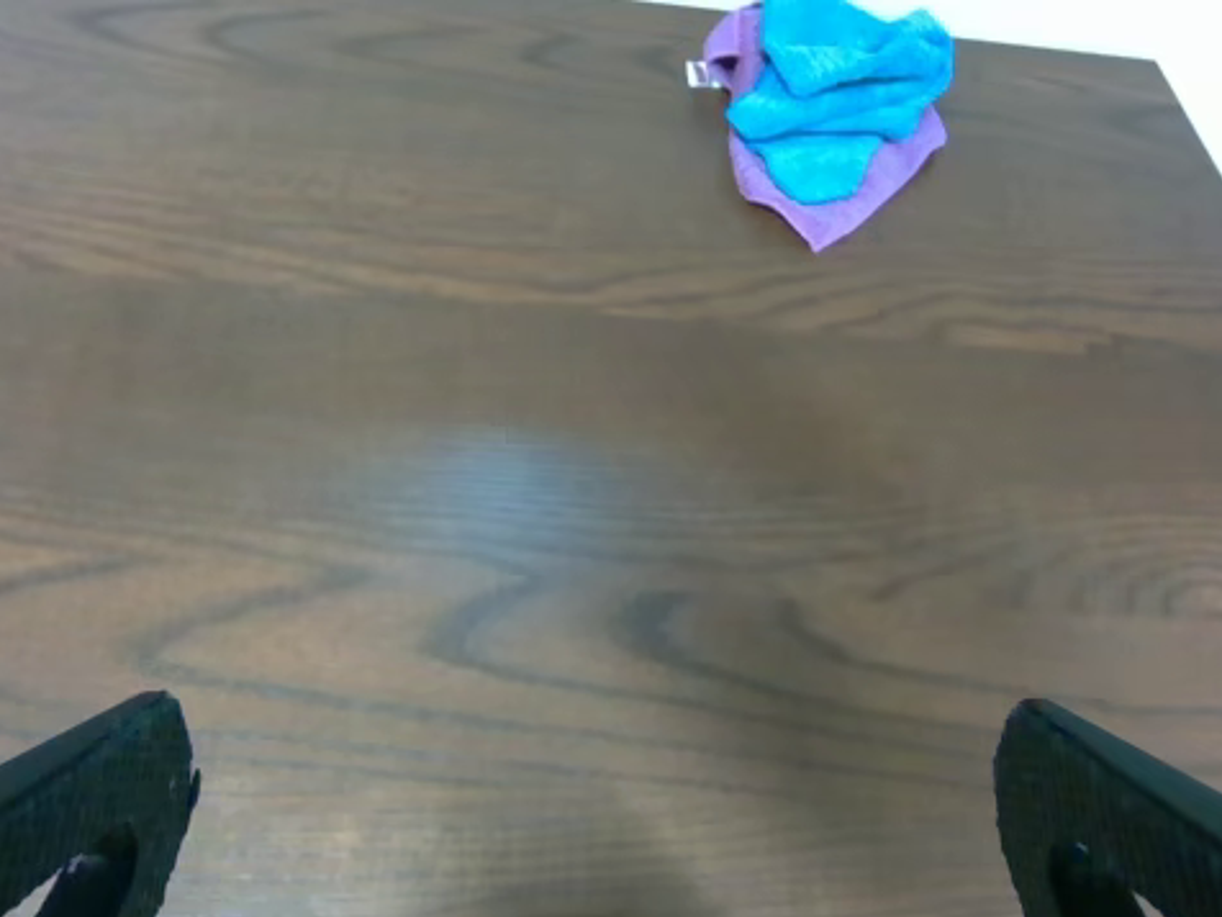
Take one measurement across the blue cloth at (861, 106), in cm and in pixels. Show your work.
Real span ≈ 12.0 cm
Edges: (763, 72), (915, 125)
Span in the image = √((915 − 763)² + (125 − 72)²) = 161 px
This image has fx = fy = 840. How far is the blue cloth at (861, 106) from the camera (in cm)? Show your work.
Distance = focal length × real span ÷ span in the image = 840 × 12.0 ÷ 161 = 62.6 cm
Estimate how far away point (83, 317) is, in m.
0.47
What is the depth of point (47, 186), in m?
0.52
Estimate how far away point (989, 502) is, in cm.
47.4
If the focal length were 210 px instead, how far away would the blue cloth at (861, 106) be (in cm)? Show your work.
Distance = focal length × real span ÷ span in the image = 210 × 12.0 ÷ 161 = 15.7 cm
